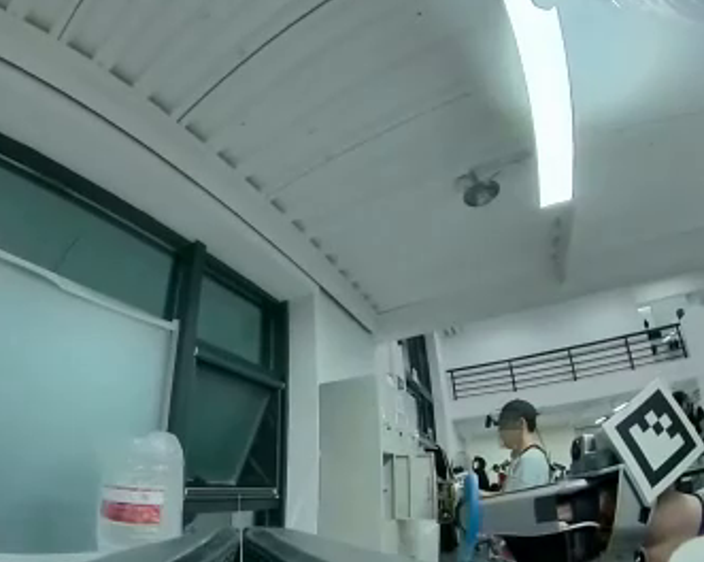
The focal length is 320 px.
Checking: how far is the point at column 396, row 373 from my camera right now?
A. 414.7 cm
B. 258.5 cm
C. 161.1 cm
A

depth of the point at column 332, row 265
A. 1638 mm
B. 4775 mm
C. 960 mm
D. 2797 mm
D

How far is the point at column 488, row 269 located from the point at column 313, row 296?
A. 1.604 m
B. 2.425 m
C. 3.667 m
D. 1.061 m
A

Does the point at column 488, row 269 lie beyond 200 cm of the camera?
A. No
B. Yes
B

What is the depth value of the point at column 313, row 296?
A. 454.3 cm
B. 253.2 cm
B

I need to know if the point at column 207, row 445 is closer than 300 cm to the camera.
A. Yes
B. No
A

